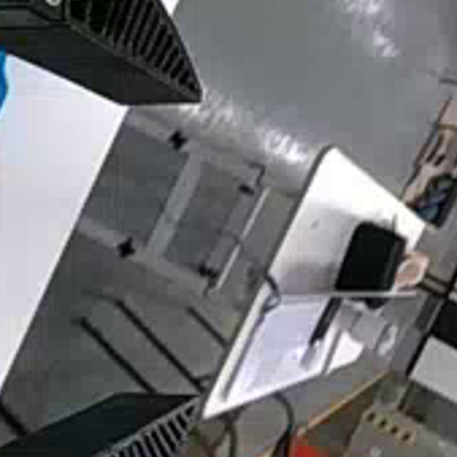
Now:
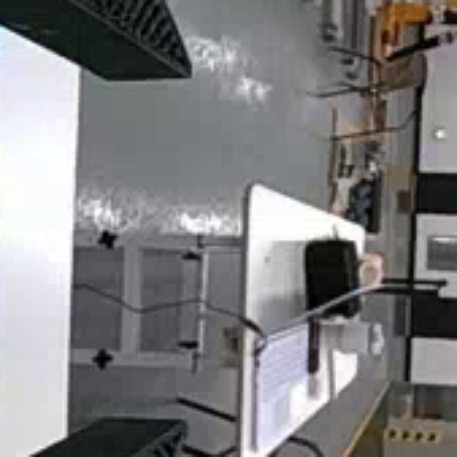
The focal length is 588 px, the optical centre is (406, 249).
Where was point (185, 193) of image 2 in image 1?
[277, 116]
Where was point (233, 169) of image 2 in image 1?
[332, 111]
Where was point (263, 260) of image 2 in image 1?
[310, 224]
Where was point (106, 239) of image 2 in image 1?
[176, 139]
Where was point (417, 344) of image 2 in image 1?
[431, 344]
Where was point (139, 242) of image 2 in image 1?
[206, 155]
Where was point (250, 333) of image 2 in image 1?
[266, 288]
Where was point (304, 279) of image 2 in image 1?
[343, 254]
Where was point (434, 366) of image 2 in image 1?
[437, 371]
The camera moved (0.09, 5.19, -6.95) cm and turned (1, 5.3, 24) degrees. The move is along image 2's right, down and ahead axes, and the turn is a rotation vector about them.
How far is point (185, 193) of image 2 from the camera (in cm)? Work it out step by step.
Match in image 1: (277, 116)
Lens distortion: small
Corrected for the turn = (277, 116) rotated by (-1, -5.3, -24) degrees = (178, 200)
Disparity in x = 178 - 185 = -7 px, too small to triangulate
Estimated depth ≈ 237.7 cm
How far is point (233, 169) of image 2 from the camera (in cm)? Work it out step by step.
Match in image 1: (332, 111)
Lens distortion: small
Corrected for the turn = (332, 111) rotated by (-1, -5.3, -24) degrees = (229, 173)
Disparity in x = 229 - 233 = -4 px, too small to triangulate
Estimated depth ≈ 284.2 cm
